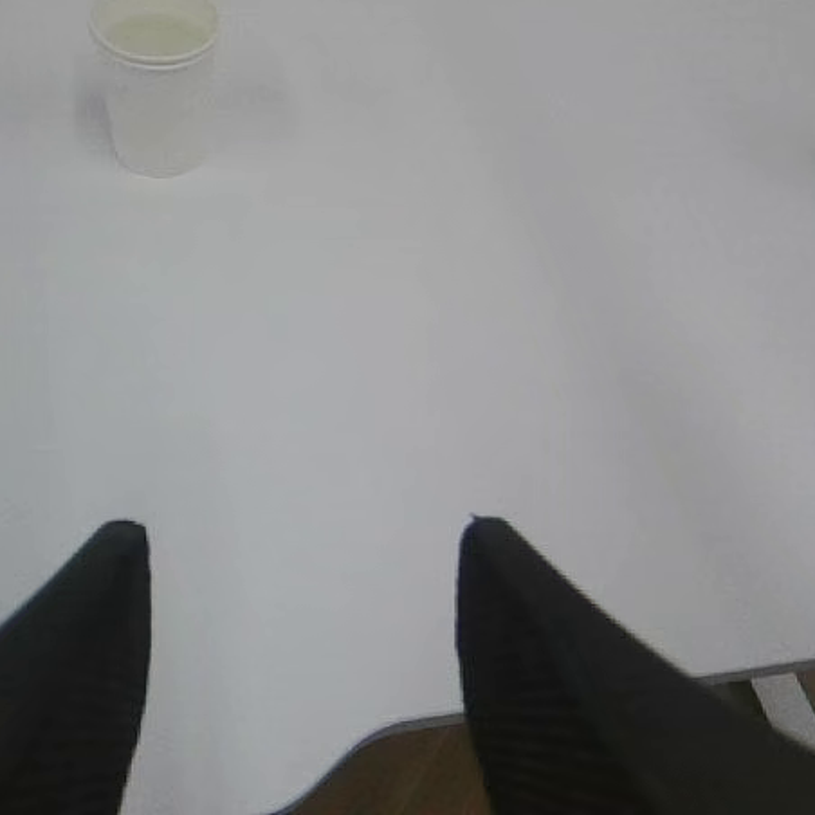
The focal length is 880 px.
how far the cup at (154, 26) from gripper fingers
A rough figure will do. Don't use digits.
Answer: forty-three centimetres
